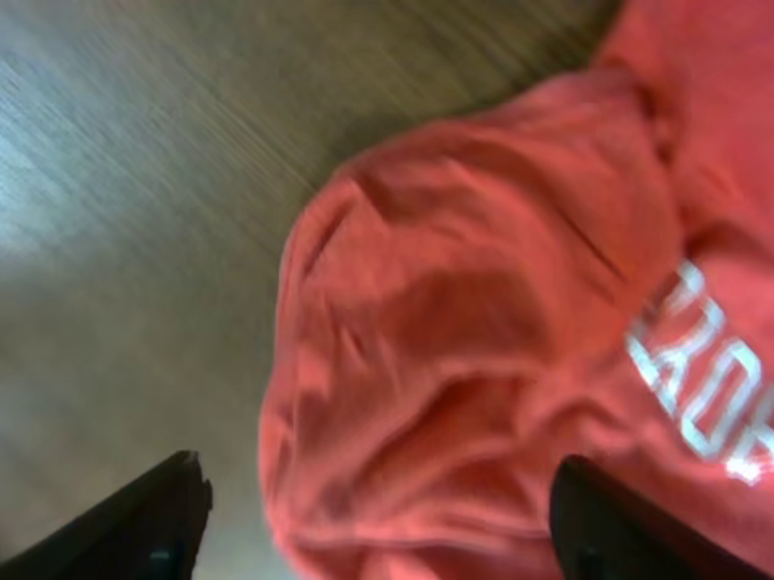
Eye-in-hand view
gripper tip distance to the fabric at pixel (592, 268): 4.9in.
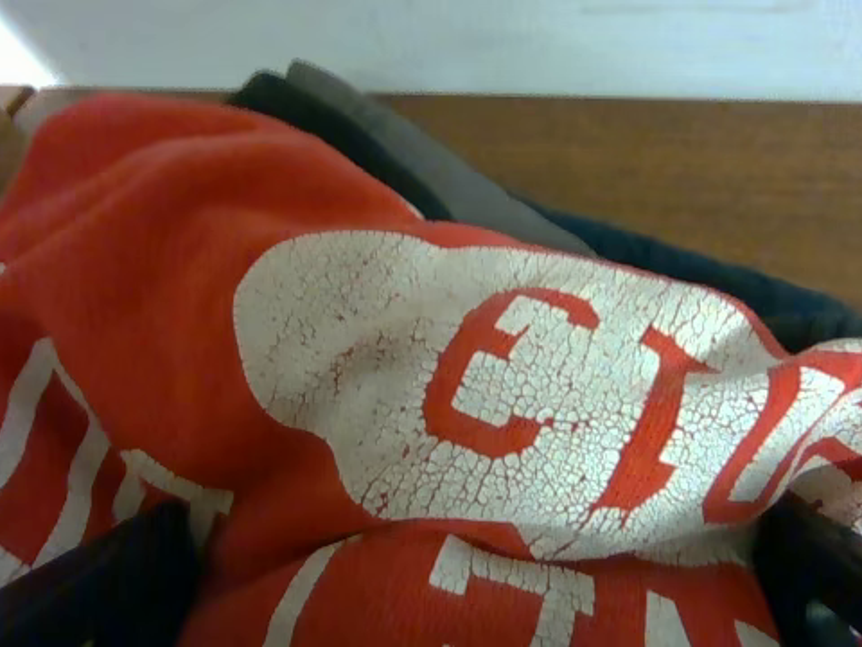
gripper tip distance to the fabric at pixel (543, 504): 1.2in.
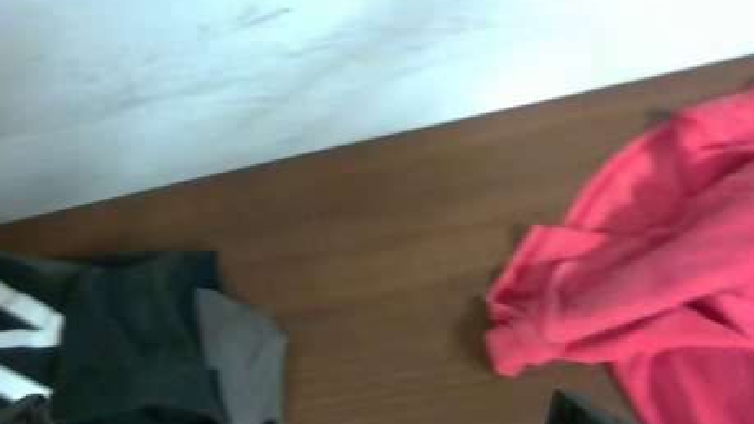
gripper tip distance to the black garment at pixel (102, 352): 11.0in.
